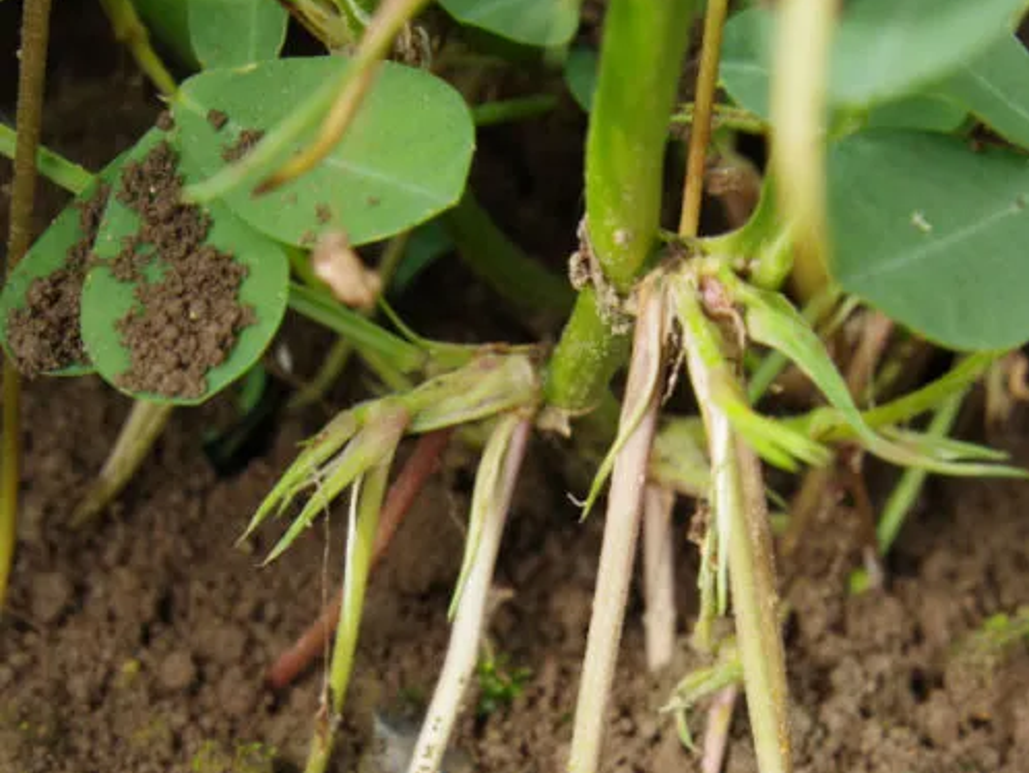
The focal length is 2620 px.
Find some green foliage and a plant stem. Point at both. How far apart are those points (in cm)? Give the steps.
Green foliage: at (358, 170), depth ≈ 22.8 cm
Plant stem: at (775, 753), depth ≈ 22.7 cm
Difference across the image ≈ 6.2 cm
Depth difference = 22.8 - 22.7 = 0.1 cm
Distance = √(difference across the image² + depth difference²) = √(6.2² + 0.1²) = 6.2 cm
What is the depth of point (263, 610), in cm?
28.1
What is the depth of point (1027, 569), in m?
0.296
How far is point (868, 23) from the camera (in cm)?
17.8
